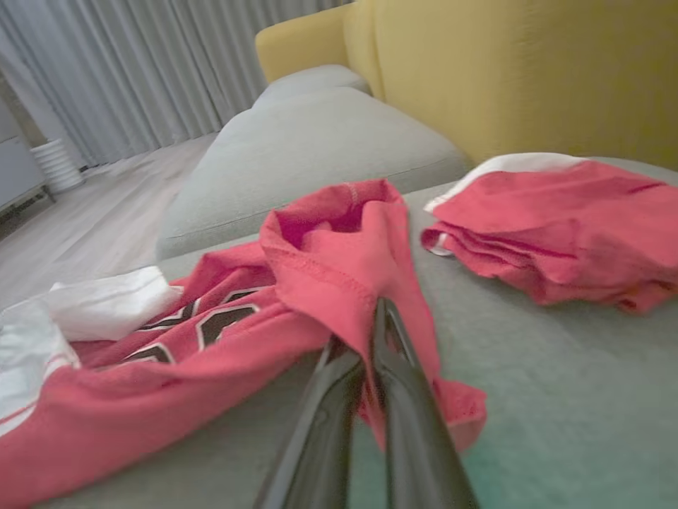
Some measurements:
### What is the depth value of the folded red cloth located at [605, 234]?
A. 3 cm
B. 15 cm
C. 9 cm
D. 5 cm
B

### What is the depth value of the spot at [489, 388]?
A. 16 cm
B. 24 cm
A

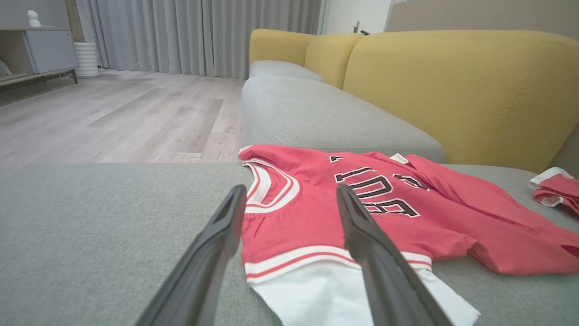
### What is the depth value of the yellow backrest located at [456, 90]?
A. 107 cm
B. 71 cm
B

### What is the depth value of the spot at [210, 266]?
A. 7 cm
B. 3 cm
A

